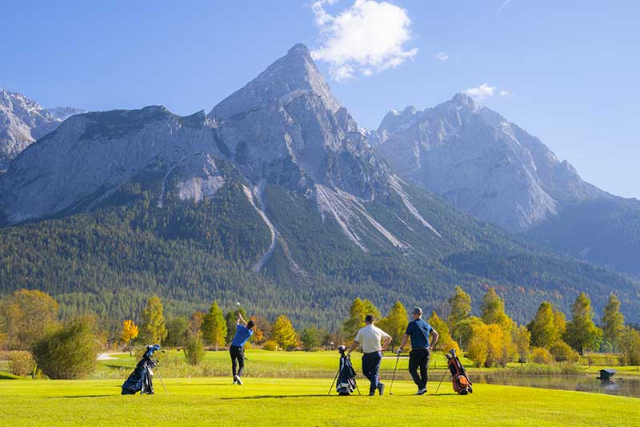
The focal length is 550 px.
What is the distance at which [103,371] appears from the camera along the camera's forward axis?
65.2m

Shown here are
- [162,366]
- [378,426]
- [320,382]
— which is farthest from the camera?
[162,366]

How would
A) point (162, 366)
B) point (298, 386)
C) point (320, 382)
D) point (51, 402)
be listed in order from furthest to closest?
1. point (162, 366)
2. point (320, 382)
3. point (298, 386)
4. point (51, 402)

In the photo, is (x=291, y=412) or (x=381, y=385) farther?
(x=381, y=385)

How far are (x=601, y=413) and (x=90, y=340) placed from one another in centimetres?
4871

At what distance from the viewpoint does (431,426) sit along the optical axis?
15.2 m

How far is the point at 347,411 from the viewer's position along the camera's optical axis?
1769cm

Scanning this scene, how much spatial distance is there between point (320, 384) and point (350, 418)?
1927cm

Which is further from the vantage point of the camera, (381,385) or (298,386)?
(298,386)

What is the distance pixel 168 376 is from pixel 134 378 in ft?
85.3

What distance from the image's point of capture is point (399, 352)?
22.8 meters

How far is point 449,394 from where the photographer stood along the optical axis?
938 inches

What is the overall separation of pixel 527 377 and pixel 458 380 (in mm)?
54464

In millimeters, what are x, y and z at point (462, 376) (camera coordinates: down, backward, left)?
(7030, -23703, -6151)

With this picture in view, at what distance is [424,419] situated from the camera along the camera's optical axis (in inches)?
643

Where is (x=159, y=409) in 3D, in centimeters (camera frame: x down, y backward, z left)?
(634, -1780, 519)

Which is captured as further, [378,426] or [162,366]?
[162,366]

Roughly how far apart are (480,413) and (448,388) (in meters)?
12.7

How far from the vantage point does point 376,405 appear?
62.4 ft

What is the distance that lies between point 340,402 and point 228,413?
446 cm

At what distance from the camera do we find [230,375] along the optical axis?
52469mm

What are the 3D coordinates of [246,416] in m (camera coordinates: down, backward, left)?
(6.08, -16.53, 2.20)

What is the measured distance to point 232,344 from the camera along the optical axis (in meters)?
26.9
